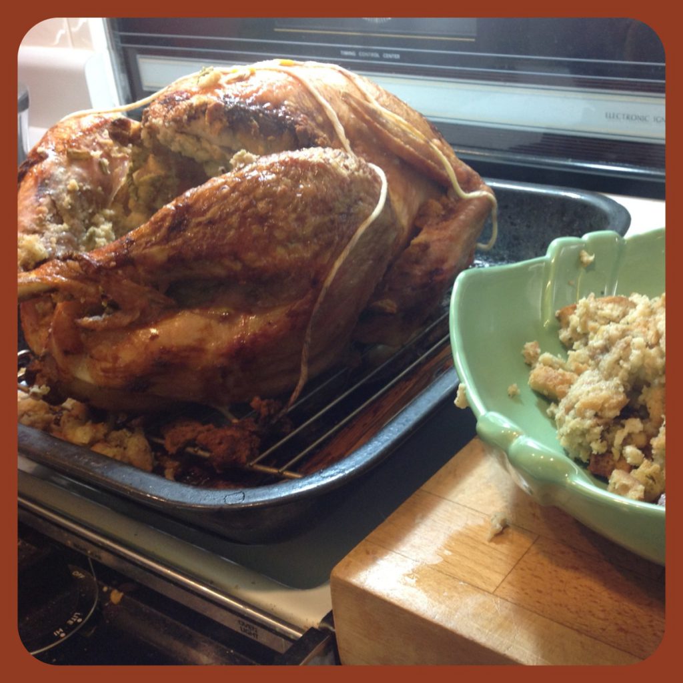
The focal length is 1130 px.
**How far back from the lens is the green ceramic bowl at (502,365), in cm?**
It's 63.8 cm away.

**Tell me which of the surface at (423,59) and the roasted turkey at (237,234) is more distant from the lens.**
The more distant is the surface at (423,59).

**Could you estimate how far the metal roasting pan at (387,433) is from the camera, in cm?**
It's about 62.7 cm away.

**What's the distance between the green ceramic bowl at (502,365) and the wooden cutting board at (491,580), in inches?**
It's about 5.0 in.

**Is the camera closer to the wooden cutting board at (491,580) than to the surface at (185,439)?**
yes

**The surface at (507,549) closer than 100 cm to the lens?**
yes

